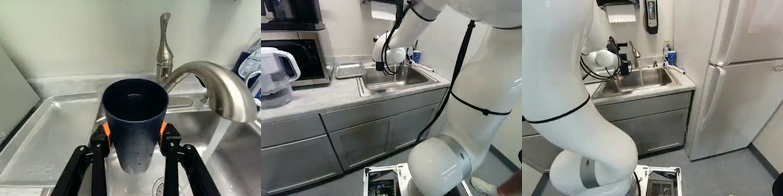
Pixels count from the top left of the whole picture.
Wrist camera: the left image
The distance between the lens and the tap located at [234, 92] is 0.12 metres.
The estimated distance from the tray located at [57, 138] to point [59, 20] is 0.36 metres.
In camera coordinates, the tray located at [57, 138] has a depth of 0.29 metres.
